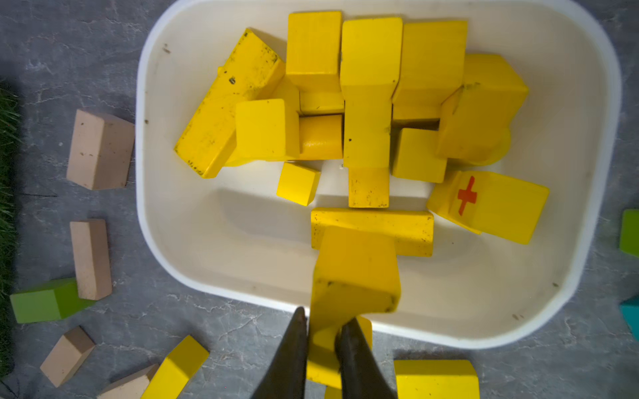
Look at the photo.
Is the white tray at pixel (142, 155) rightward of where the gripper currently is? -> no
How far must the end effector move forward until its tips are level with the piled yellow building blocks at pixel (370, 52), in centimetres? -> That'd be 6.8 cm.
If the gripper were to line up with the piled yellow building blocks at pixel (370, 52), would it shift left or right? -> From what I can see, right.
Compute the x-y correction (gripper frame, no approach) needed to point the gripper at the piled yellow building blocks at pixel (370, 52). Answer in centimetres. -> You'd move 2.4 cm right and 9.7 cm up.
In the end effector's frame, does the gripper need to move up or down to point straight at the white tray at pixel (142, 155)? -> Move up.
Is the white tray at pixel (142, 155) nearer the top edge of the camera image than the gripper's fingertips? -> Yes.
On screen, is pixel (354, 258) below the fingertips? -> No.
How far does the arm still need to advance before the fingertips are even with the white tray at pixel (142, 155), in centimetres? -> Around 7.0 cm to go.
